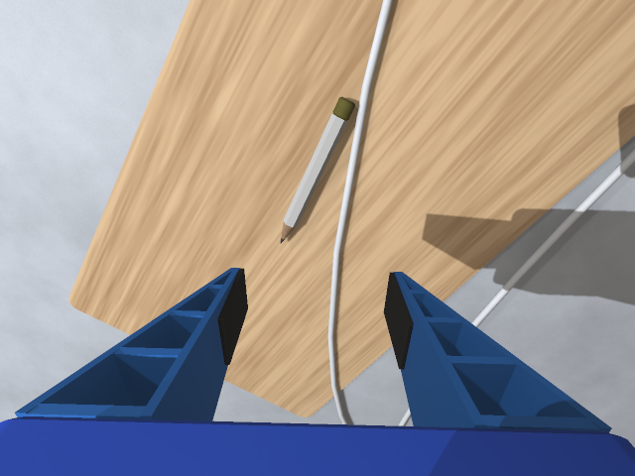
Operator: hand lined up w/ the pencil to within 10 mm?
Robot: No
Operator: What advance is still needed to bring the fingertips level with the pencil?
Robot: 98 mm
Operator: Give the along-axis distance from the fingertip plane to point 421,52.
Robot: 106 mm
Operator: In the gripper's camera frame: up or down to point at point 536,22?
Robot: Up
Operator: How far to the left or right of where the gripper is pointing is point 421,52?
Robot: 55 mm right
